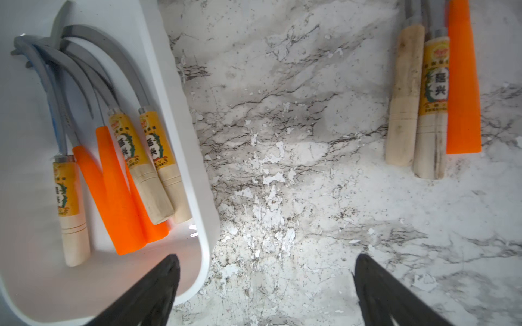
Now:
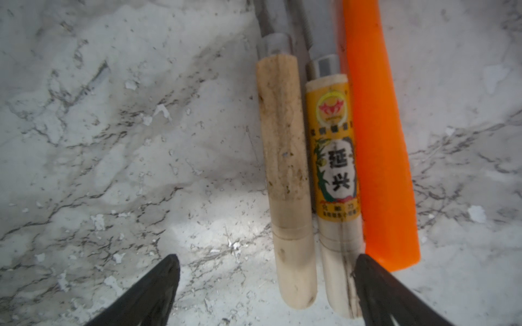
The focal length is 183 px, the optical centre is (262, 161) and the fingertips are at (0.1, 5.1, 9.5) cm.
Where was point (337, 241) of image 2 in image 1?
[432, 126]
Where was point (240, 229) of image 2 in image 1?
[364, 125]
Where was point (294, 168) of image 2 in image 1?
[416, 79]
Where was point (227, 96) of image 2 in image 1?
[375, 48]
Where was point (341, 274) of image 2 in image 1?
[432, 146]
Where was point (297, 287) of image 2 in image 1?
[405, 149]
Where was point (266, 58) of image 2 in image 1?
[410, 26]
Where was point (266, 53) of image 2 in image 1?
[409, 24]
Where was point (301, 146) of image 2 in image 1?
[420, 70]
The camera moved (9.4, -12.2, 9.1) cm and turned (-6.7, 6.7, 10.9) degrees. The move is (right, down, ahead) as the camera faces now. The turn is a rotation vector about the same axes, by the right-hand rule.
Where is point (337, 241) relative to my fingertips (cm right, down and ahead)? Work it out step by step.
Same point in image 1: (432, 126)
Lens distortion: small
Corrected for the turn = (432, 126) rotated by (6.7, -6.7, -10.9) degrees = (391, 79)
Parallax in y = 79 - 241 = -162 px
Pixels from centre = 79 - 161 = -82 px
Depth = (focal length × move down - pixels from centre × move ahead) / parallax = (183 × (-12.2) - (-82) × 9.1) / (-162) = (-2232.6 - (-746.2)) / (-162) = -1486.4 / (-162) = 9.2 cm
Right of the camera ≈ 3.8 cm
Down from the camera ≈ 3.7 cm
Offset = (right, down, depth) - fingertips = (3.8, 3.7, 9.2) - (0.1, 5.1, 9.5) = (3.7, -1.4, -0.3) cm
Would closing now pinch that exact spot? maybe
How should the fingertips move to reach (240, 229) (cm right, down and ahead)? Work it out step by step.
Same point in image 1: (364, 125)
Lens distortion: small
Corrected for the turn = (364, 125) rotated by (6.7, -6.7, -10.9) degrees = (330, 88)
Parallax in y = 88 - 229 = -141 px
Pixels from centre = 88 - 161 = -73 px
Depth = (focal length × move down - pixels from centre × move ahead) / parallax = (183 × (-12.2) - (-73) × 9.1) / (-141) = (-2232.6 - (-664.3)) / (-141) = -1568.3 / (-141) = 11.1 cm
Right of the camera ≈ -1.3 cm
Down from the camera ≈ 3.8 cm
Offset = (right, down, depth) - fingertips = (-1.3, 3.8, 11.1) - (0.1, 5.1, 9.5) = (-1.4, -1.3, 1.6) cm
Would closing now pinch that exact spot? no
